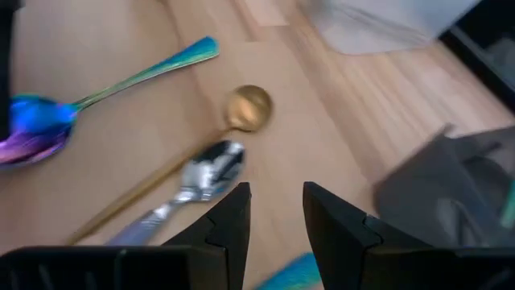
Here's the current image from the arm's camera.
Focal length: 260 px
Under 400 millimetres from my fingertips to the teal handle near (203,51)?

yes

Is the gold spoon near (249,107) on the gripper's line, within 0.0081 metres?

no

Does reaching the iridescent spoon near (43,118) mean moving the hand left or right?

left

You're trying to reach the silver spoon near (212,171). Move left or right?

left

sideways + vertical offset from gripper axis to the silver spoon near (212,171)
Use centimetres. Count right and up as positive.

[-4.2, -2.6]

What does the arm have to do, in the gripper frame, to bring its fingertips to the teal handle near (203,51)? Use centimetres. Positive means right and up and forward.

[-6.3, 5.3, 17.4]

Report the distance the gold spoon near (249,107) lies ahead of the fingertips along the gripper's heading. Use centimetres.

12.1

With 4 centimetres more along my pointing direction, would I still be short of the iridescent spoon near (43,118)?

yes

